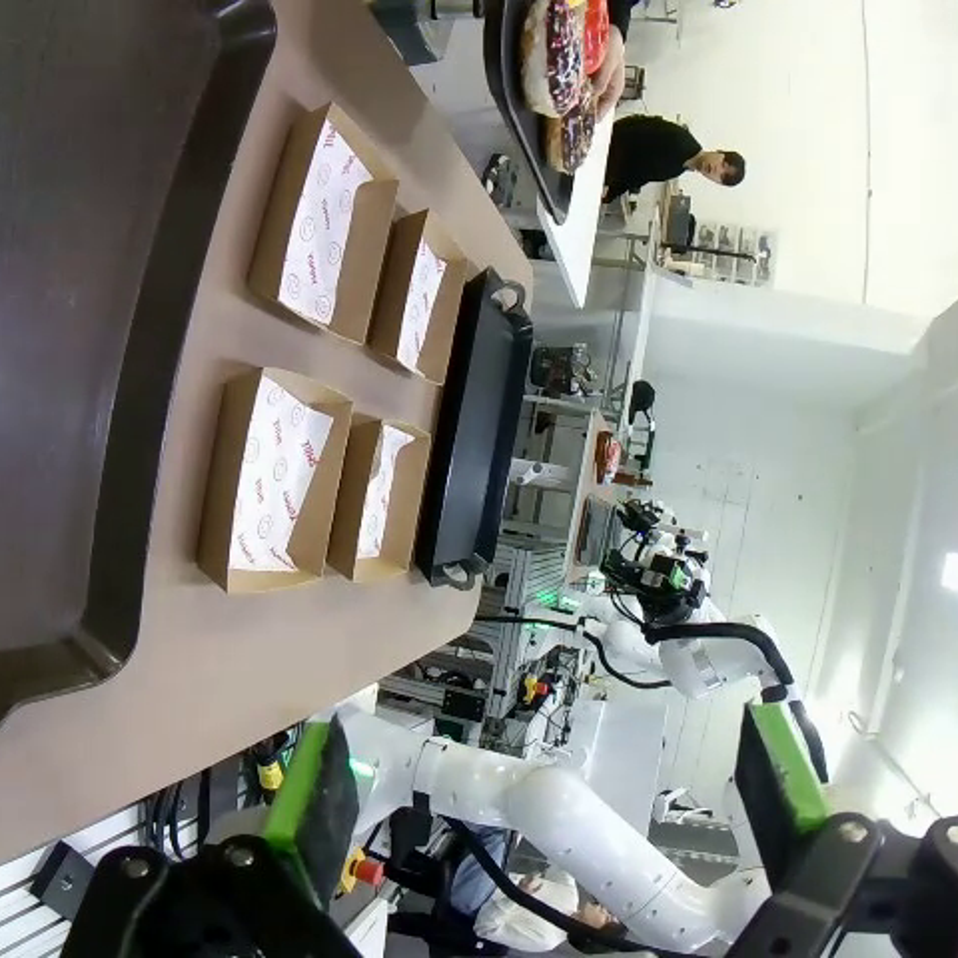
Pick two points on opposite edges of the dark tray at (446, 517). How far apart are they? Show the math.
Real span ≈ 40.6 cm
Opposite edges: (448, 584), (502, 282)
Span in pixels = √((502 - 448)² + (584 - 282)²) = 307 px
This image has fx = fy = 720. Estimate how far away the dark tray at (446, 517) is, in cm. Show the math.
Distance from the camera = focal length · real span / span in pixels = 720 · 40.6 / 307 = 95.2 cm
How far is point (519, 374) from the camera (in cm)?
108.4
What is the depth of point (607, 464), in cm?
286.5
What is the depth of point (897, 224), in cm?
410.3
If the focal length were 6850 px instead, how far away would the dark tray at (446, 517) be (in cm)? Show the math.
Distance from the camera = focal length · real span / span in pixels = 6850 · 40.6 / 307 = 905.9 cm
